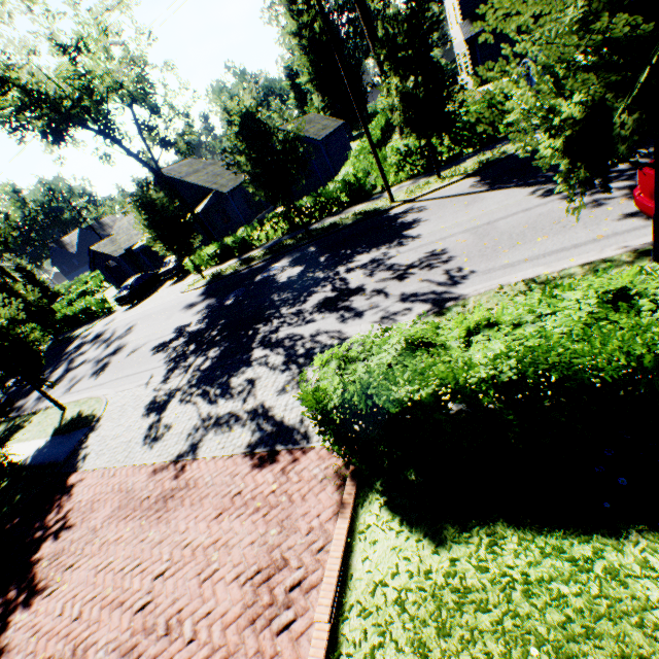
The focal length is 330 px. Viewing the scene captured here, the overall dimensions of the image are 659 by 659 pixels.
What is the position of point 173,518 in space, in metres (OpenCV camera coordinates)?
(-2.88, 3.49, 6.08)

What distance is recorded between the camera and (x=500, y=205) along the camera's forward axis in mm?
10336

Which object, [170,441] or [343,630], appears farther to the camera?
[170,441]

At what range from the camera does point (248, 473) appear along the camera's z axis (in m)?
6.26

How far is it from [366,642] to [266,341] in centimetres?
789

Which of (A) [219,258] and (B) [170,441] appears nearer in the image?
(B) [170,441]

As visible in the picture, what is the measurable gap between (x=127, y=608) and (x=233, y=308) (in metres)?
10.9

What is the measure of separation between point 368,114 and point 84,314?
49922 mm

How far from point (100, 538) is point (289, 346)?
5.74 m

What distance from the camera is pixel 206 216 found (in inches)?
1277

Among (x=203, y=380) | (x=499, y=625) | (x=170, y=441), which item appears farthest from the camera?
(x=203, y=380)

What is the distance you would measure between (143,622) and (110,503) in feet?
11.9

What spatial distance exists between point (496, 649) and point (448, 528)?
1119 mm

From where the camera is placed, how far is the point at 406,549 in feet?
13.0

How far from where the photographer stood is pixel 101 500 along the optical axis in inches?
299

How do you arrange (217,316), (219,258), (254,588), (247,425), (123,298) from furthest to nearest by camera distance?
1. (123,298)
2. (219,258)
3. (217,316)
4. (247,425)
5. (254,588)

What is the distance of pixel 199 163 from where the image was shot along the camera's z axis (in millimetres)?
34250

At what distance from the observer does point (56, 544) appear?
6930 millimetres

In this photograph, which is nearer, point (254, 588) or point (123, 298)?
point (254, 588)

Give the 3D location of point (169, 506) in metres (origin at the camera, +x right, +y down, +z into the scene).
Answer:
(-3.12, 3.44, 6.42)

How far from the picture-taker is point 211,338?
503 inches

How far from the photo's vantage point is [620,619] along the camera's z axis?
269cm

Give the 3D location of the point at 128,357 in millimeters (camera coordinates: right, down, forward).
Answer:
(-9722, 1368, 15914)
